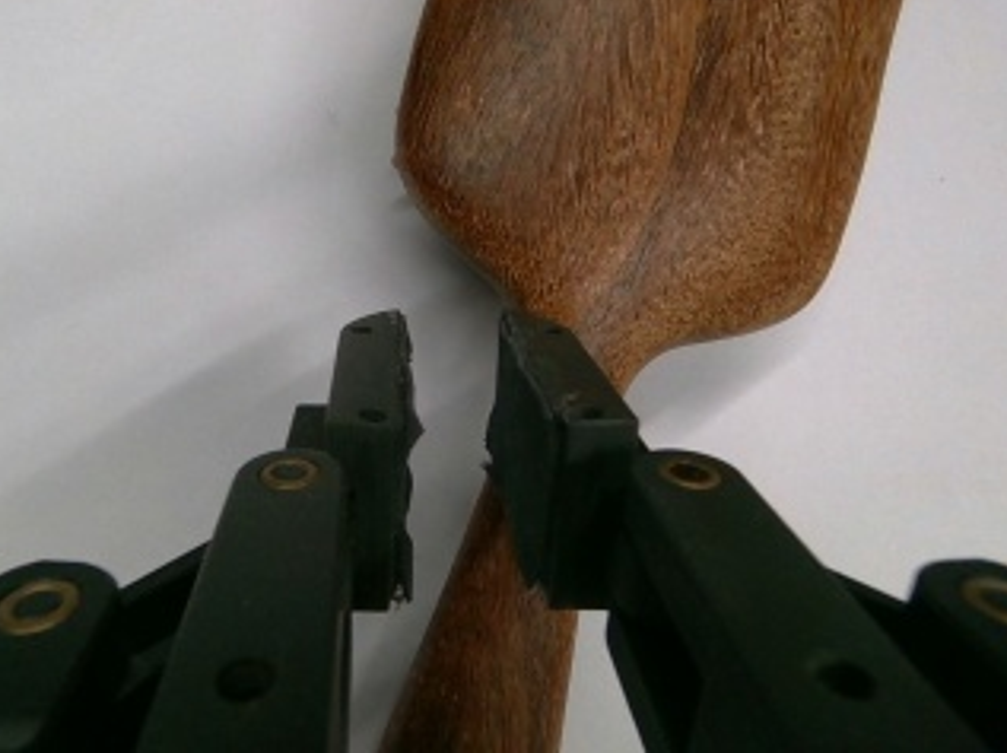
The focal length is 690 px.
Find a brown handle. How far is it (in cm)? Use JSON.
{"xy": [481, 700], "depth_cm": 10.8}
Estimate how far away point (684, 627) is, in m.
0.061
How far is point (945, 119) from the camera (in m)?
0.172
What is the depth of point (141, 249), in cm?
13.5
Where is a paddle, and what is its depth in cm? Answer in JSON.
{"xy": [633, 125], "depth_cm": 10.9}
